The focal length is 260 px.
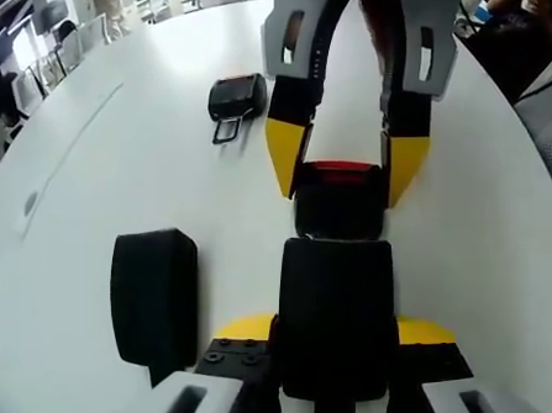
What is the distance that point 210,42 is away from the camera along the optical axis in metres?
0.361

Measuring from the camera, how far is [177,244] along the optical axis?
0.126 metres

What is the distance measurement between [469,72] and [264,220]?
0.301 m

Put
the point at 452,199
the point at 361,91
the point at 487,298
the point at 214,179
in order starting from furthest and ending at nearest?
the point at 361,91 → the point at 214,179 → the point at 452,199 → the point at 487,298

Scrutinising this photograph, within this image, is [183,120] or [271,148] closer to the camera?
[271,148]

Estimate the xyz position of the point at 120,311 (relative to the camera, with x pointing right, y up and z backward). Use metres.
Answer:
(-0.082, -0.053, -0.109)

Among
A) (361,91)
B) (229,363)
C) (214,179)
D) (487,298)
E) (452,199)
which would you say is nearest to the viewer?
(229,363)

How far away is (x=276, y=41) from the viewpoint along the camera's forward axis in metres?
0.108

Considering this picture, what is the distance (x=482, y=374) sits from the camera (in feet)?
0.266

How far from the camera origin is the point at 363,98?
207 mm

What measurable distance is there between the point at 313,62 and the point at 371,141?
0.087 meters

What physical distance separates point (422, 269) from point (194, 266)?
4.89 inches

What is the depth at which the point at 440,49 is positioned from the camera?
90 millimetres

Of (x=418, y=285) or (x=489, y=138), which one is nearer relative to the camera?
(x=418, y=285)

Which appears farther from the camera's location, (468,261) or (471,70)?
(471,70)

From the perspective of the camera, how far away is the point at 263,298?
0.129m

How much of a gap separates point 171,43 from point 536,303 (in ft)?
2.031

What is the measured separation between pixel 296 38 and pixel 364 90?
0.133 metres

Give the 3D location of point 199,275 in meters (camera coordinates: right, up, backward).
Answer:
(-0.045, -0.039, -0.142)

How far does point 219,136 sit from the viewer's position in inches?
8.07

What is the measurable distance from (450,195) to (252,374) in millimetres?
153

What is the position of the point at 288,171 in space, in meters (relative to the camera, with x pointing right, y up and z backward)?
(0.007, 0.019, -0.140)

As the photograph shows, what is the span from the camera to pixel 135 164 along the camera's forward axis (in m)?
0.207
